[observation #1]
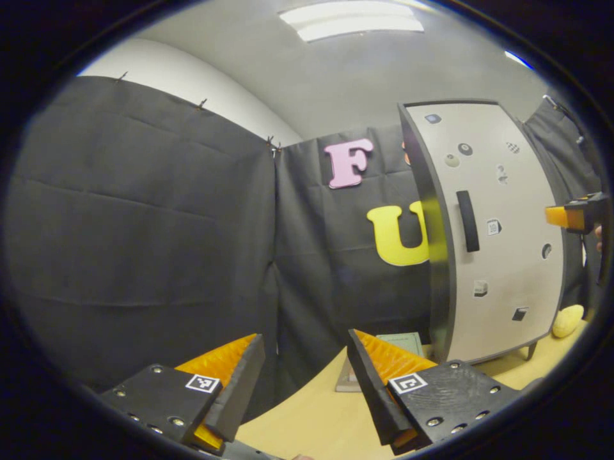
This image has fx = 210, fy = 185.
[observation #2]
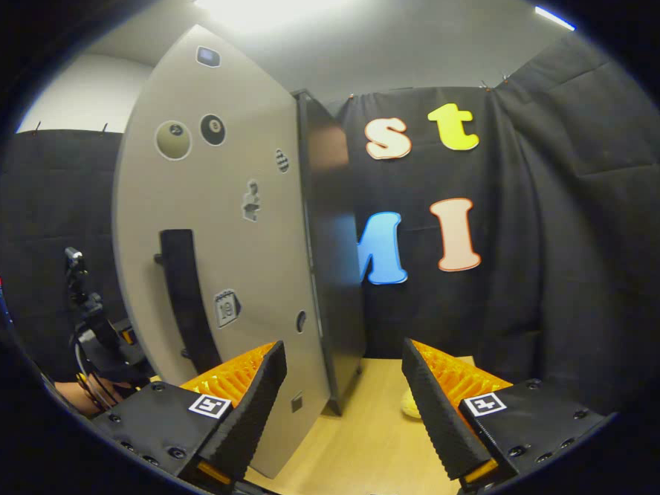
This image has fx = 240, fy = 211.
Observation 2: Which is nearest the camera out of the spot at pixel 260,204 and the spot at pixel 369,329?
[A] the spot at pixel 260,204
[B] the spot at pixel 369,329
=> A
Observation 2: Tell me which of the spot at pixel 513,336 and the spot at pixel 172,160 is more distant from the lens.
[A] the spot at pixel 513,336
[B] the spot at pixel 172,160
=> A
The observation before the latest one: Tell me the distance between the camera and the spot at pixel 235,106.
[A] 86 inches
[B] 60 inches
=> B
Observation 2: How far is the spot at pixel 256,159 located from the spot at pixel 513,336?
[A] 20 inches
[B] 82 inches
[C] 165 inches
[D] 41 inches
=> D
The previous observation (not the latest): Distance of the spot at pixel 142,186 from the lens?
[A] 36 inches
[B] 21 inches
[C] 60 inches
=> B
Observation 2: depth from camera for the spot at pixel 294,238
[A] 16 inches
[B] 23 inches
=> A
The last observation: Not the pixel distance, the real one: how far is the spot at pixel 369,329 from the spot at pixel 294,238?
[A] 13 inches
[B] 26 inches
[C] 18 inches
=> B
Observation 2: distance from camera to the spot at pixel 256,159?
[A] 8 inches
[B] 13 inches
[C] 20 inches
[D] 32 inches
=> B
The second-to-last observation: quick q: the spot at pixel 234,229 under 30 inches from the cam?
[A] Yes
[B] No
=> B
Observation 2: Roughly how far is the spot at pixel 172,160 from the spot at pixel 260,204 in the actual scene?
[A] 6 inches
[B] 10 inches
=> A
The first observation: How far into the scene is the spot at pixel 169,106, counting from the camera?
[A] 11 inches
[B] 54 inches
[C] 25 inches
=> C
